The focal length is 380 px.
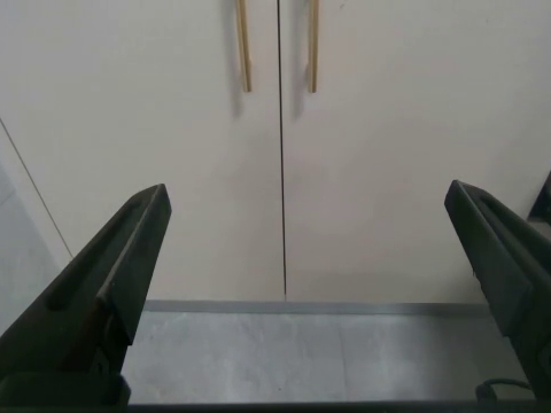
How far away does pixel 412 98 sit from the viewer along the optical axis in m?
0.492

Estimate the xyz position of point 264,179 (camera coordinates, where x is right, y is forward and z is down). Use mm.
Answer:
(-17, 583, -42)

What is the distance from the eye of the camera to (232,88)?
1.626ft

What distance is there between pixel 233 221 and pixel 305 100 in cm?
24.5

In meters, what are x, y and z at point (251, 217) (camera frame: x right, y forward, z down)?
(-0.040, 0.633, 0.019)

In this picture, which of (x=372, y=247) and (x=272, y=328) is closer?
(x=372, y=247)

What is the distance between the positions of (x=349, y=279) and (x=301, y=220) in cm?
17.7

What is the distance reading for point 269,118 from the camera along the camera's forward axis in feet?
1.706

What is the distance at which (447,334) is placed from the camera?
0.812 metres

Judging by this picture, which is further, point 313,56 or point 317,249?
point 317,249

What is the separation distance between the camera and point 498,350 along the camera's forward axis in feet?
2.550

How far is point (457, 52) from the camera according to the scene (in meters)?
0.453

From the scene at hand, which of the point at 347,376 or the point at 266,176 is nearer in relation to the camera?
the point at 266,176

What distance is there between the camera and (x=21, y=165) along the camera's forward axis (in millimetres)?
586

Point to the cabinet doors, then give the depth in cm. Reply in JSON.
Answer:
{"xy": [398, 172], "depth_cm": 56.5}

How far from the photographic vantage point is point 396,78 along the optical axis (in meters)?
0.477

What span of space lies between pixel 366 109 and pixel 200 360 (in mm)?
608

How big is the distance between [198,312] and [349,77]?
64.0 cm
